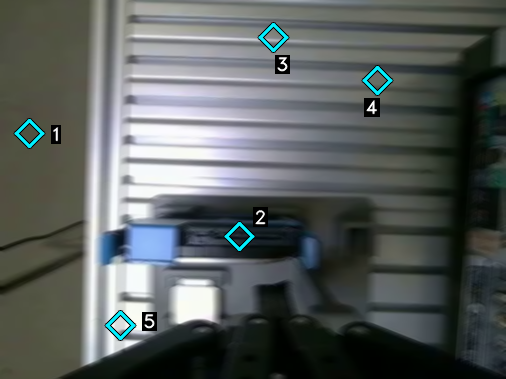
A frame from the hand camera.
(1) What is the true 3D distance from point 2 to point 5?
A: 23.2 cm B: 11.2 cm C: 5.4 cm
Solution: A
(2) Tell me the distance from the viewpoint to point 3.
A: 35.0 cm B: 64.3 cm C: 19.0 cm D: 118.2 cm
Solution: A
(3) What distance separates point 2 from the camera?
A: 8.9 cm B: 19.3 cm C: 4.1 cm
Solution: B
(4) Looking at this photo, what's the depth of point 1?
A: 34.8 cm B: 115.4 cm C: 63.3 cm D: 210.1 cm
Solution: B
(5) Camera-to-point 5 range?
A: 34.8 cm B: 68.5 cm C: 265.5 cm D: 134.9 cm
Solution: A
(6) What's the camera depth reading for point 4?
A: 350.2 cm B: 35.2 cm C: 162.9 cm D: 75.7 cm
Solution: B
